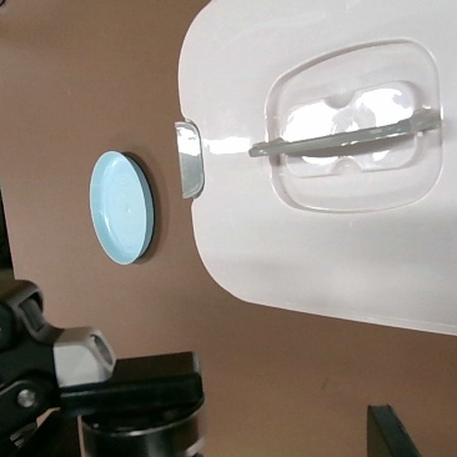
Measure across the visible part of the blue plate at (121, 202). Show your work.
Real size ≈ 18.1 cm
Edge pixels: (121, 154), (121, 264)
Size in the image = 264 − 154 = 110 px
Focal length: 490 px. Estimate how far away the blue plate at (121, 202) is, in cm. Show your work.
Depth = focal length × real size / size in the image = 490 × 18.1 / 110 = 80.6 cm
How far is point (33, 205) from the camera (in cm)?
110.5
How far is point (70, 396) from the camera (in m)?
0.17
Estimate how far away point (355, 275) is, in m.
0.31
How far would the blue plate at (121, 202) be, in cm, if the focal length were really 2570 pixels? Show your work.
Depth = focal length × real size / size in the image = 2570 × 18.1 / 110 = 422.9 cm
